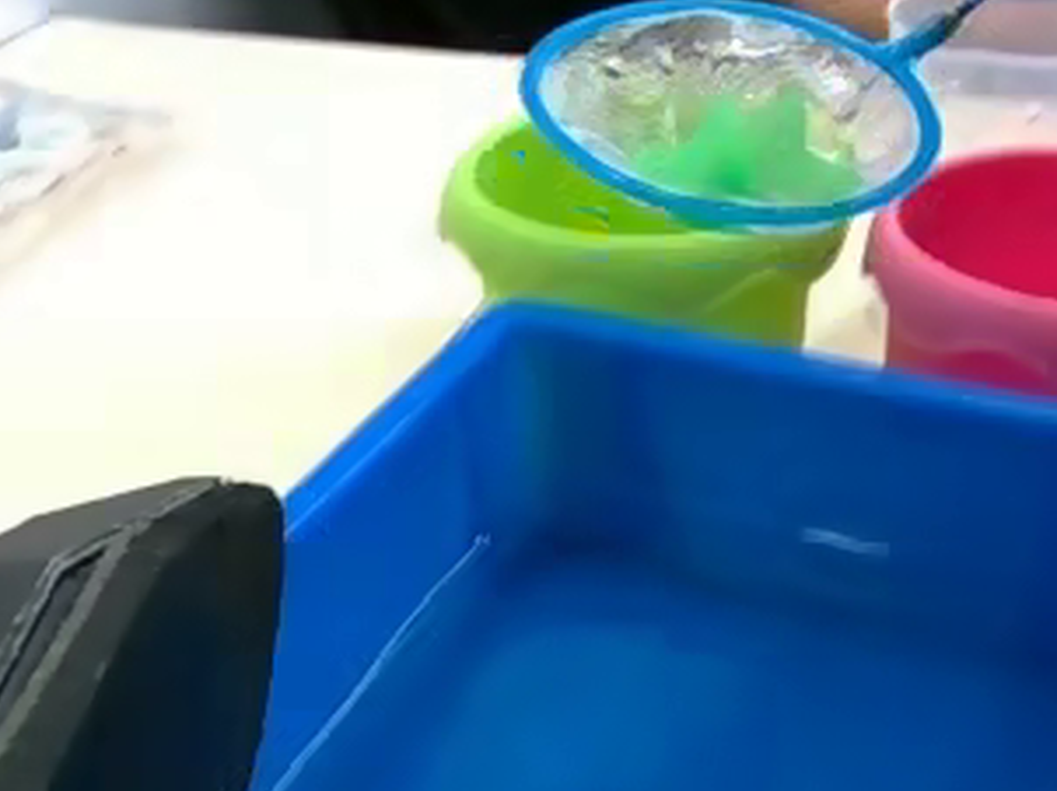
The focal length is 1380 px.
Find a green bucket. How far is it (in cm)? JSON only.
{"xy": [544, 232], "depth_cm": 33.6}
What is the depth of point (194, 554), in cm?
7.7
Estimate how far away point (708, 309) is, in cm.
34.3
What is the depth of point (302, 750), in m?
0.319
